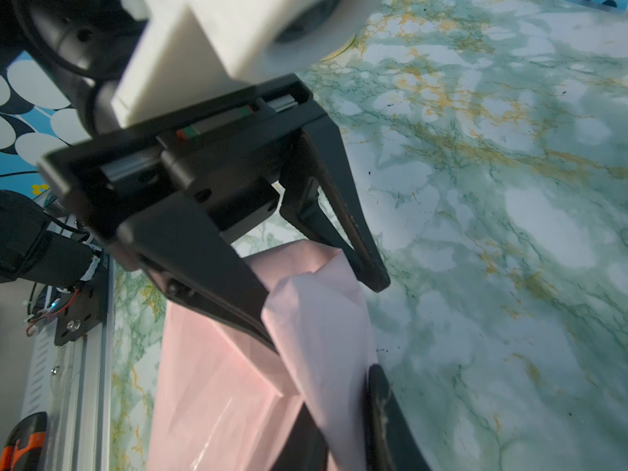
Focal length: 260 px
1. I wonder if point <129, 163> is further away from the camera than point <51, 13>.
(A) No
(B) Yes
A
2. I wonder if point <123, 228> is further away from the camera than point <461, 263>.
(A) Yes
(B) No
B
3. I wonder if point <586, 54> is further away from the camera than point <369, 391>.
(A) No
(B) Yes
B
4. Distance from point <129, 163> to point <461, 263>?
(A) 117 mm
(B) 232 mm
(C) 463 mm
B
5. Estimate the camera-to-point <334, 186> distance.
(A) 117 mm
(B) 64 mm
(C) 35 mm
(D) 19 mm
A
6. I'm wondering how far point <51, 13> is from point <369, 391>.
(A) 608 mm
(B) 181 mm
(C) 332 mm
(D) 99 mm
B
